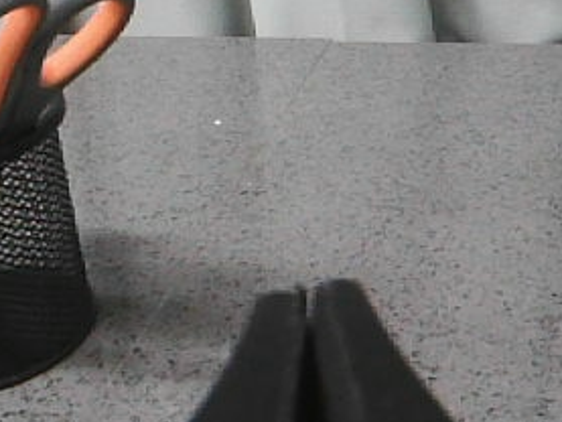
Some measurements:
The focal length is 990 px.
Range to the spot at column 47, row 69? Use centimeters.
34.3 cm.
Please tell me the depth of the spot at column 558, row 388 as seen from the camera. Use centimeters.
36.0 cm.
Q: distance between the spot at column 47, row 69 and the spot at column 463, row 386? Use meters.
0.185 m.
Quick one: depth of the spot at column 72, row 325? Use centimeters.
40.8 cm.
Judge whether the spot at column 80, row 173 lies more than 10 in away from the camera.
Yes.
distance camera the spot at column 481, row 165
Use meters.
0.503 m.
